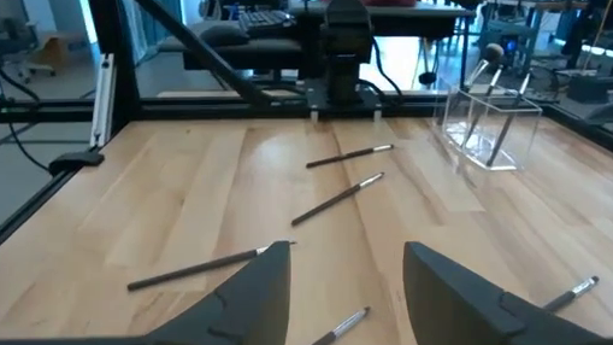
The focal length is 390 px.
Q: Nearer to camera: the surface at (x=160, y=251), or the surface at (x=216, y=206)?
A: The surface at (x=160, y=251)
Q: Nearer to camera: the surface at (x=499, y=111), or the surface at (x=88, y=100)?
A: The surface at (x=499, y=111)
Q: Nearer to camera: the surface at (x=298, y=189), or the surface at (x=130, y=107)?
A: The surface at (x=298, y=189)
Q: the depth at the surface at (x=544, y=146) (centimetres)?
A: 57.0 centimetres
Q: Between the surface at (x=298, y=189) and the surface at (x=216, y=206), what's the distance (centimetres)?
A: 9.3 centimetres
